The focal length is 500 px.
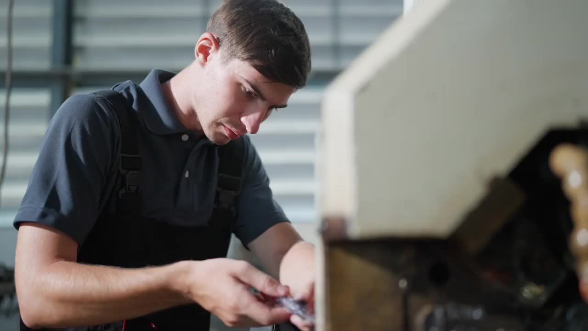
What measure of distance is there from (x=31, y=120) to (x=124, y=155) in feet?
5.80

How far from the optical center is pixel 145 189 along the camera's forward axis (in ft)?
3.77

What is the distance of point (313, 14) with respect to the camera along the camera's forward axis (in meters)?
2.64

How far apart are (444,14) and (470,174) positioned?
151 millimetres

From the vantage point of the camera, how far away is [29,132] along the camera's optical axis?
2520mm

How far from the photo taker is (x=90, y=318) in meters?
0.82

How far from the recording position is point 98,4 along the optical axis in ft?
8.55

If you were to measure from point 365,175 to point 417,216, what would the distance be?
6cm

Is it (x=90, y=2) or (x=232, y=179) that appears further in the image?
(x=90, y=2)

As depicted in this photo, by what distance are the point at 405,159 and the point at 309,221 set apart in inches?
81.2

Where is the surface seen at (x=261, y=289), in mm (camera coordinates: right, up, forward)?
(-48, -185, 747)

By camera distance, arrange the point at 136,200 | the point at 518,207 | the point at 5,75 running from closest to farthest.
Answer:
the point at 518,207 < the point at 136,200 < the point at 5,75

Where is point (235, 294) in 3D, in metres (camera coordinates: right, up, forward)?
(-0.08, -0.18, 0.70)

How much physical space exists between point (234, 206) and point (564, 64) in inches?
38.2

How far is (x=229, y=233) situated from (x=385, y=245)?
92 centimetres

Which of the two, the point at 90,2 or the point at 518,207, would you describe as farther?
the point at 90,2

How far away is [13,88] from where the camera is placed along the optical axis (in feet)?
8.30

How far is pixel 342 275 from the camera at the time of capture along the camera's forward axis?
45cm

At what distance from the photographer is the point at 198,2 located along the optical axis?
262 cm

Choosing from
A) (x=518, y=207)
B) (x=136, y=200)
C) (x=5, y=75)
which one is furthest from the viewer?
(x=5, y=75)

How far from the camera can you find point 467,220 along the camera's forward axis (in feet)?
1.52

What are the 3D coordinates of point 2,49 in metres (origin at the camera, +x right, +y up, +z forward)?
(-1.52, 0.60, 2.61)

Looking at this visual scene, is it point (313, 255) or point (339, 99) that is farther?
point (313, 255)
